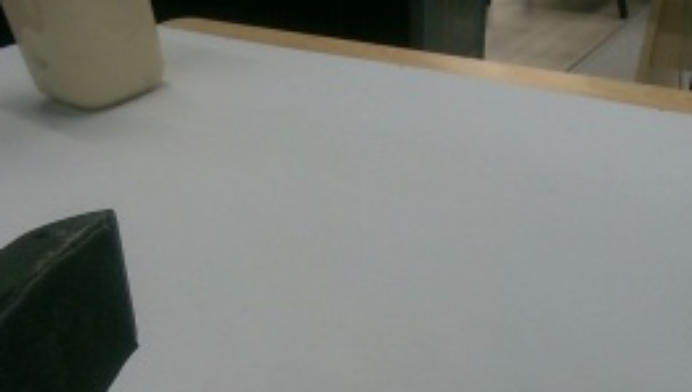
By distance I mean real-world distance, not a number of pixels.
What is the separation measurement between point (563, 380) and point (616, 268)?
2.81 inches

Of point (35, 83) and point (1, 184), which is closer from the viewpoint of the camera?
point (1, 184)

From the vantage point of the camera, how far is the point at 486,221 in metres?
0.278

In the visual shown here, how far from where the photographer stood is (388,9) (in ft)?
5.217

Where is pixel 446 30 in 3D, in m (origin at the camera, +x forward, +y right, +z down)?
(1.918, 0.332, -0.539)

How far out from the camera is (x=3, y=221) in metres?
0.315

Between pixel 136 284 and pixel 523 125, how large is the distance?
25.0cm

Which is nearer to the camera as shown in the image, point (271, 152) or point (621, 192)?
point (621, 192)

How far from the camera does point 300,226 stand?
28.8 cm

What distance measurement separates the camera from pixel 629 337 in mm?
203

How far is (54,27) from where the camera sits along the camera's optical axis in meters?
0.407

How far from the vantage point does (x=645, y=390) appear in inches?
7.15

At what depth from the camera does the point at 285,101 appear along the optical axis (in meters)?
0.437

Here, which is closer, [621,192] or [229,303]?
[229,303]

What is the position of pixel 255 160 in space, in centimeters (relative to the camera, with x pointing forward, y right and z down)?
(35.7, -5.4, -2.1)

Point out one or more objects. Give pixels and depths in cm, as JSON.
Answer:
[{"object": "cup", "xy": [83, 17], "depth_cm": 41.1}]

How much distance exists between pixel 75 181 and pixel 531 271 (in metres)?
0.264

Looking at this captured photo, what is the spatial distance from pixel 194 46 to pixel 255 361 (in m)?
0.432
